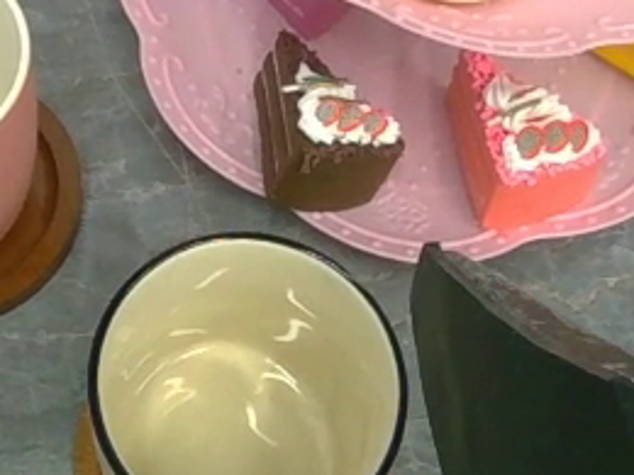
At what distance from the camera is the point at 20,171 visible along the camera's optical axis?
0.350 m

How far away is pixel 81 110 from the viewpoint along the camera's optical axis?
430mm

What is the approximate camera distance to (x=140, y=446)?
36.4cm

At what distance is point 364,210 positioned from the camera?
1.381 feet

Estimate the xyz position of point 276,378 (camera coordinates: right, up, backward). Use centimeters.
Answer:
(-1.6, -4.9, -38.0)

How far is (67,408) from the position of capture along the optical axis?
378 mm

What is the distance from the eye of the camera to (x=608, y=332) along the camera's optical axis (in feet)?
1.402

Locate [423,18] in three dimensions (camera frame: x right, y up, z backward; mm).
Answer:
(32, 70, -337)

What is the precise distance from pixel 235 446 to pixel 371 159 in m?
0.116

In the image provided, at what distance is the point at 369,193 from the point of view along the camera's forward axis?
0.418 meters

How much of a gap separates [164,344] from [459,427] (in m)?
0.230

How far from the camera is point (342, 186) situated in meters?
0.402

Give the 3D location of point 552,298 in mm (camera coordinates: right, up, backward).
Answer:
(88, -23, -429)

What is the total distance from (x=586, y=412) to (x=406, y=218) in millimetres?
326

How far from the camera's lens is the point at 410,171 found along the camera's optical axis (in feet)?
1.429

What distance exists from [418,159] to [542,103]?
5.4 centimetres
